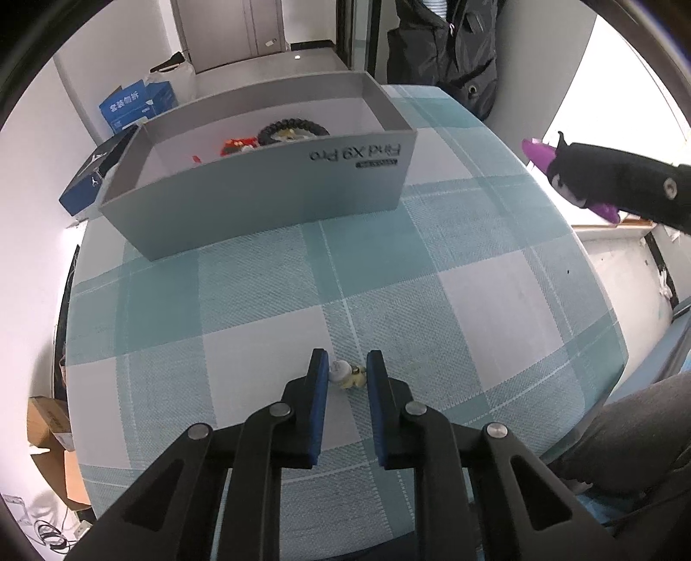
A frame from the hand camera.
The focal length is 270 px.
Looking at the surface at 122,366 and the surface at 494,237, the one further back is the surface at 494,237.
Between the surface at 515,407 and the surface at 427,93, the one closer to the camera is the surface at 515,407.
A string stretched from the surface at 390,447 to the surface at 427,93 would measure 35.5cm.
The actual distance between the surface at 515,407 and the surface at 122,366 is close to 24.1cm.
Seen from the camera, the surface at 442,234 lies at a depth of 16.3cm.
Measured from the camera, the surface at 492,333 sits behind the surface at 390,447 by 7.2cm.
Measured in 3D, the distance from the surface at 494,237 to the surface at 442,234 is 4.2cm.
